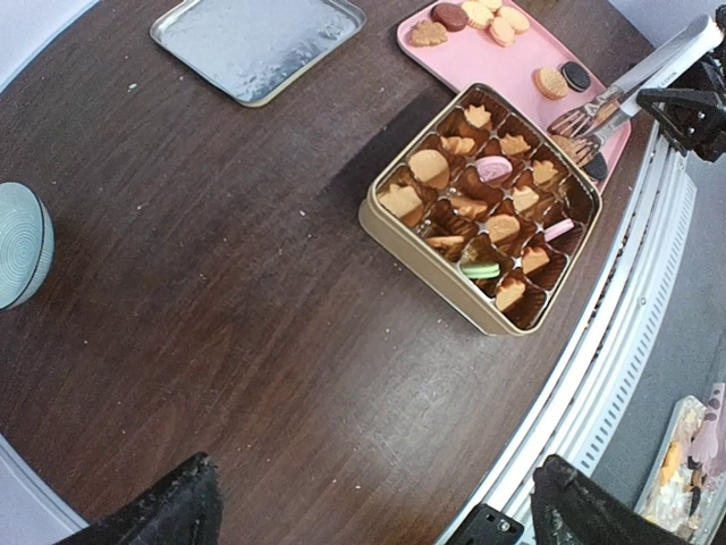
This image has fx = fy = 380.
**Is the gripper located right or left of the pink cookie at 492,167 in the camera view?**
Left

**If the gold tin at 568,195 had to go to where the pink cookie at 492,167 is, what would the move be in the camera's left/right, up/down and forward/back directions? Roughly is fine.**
Left 89 mm; up 17 mm; back 19 mm

